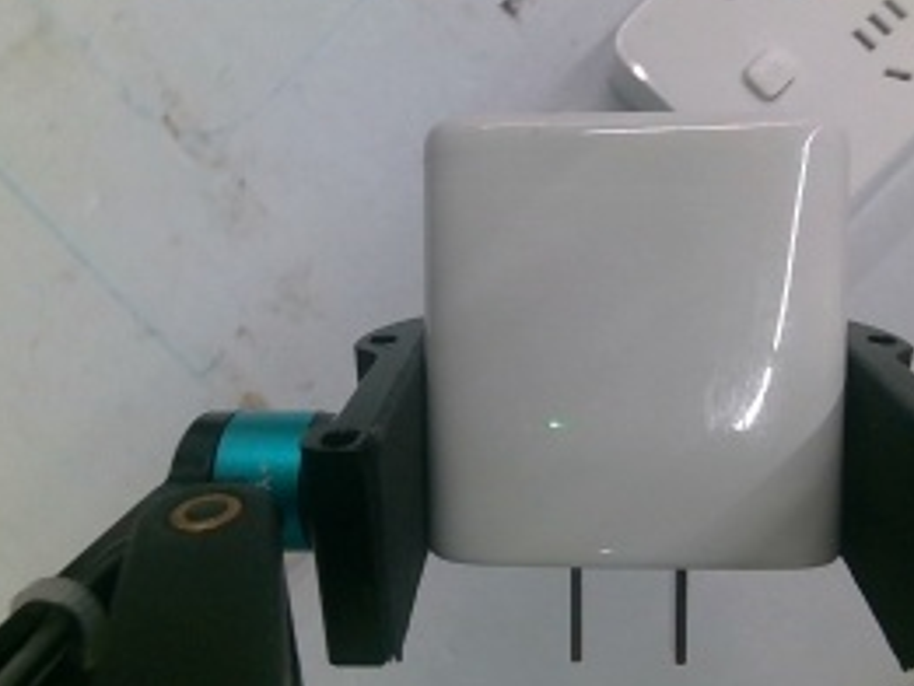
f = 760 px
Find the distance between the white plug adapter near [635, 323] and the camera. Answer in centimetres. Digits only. 9.2
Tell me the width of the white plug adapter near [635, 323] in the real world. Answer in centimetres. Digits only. 5.1
